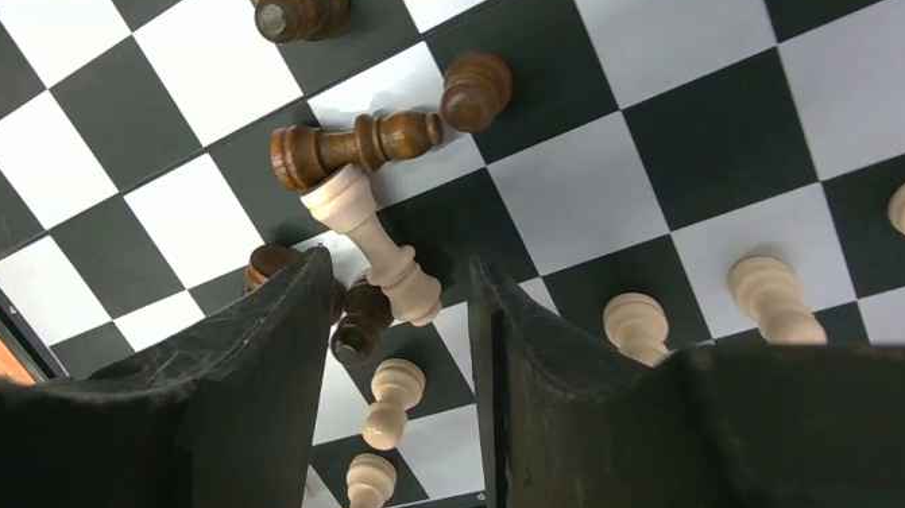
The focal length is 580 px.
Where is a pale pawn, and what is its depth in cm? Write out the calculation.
Pixel: (765, 286)
Endpoints: (750, 317), (802, 291)
Size in pixels = sqrt((802 - 750)^2 + (317 - 291)^2) = 58 px
Physical size ≈ 1.3 cm
Depth = focal length * physical size / size in pixels = 580 * 1.3 / 58 = 13.0 cm
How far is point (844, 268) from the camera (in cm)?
14.4
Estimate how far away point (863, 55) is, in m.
0.125
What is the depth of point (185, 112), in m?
0.162
